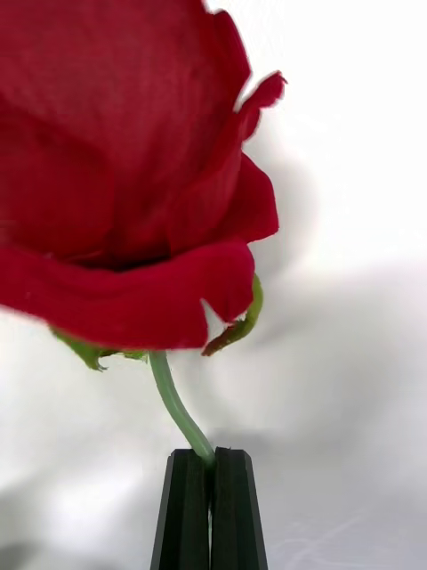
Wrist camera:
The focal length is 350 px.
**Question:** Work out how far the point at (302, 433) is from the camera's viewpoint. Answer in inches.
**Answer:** Roughly 4.7 in.

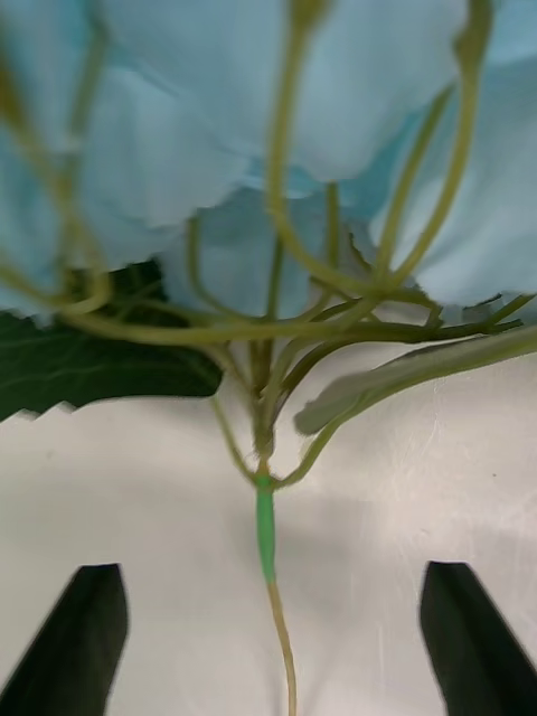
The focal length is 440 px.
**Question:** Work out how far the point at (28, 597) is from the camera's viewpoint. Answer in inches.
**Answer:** Roughly 8.7 in.

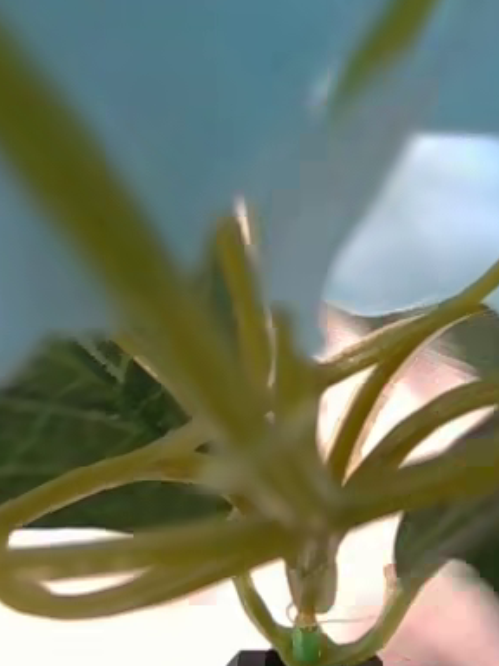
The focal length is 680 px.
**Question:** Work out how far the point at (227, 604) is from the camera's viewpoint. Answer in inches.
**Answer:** Roughly 11.6 in.

